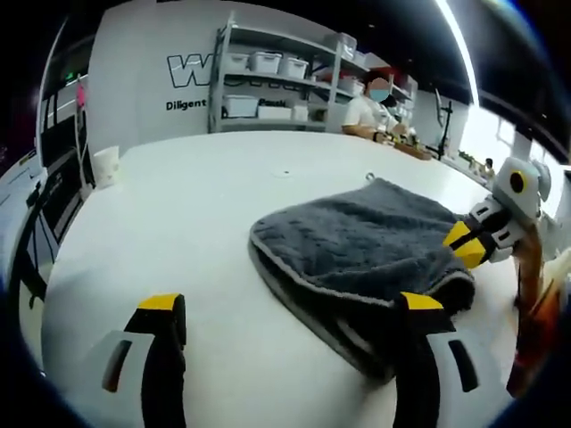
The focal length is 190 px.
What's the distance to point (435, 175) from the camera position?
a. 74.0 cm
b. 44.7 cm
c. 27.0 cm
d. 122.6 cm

a

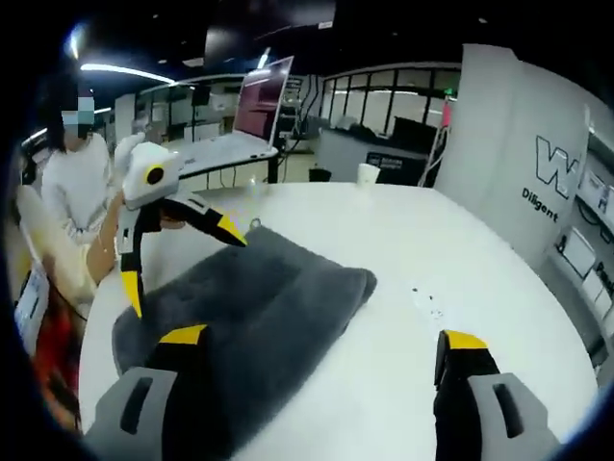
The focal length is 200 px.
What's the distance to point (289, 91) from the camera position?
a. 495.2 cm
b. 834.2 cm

a

